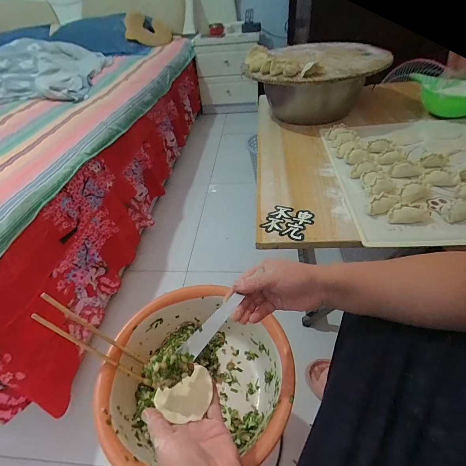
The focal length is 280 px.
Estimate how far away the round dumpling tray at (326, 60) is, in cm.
68.5
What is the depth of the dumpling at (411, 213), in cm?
43.4
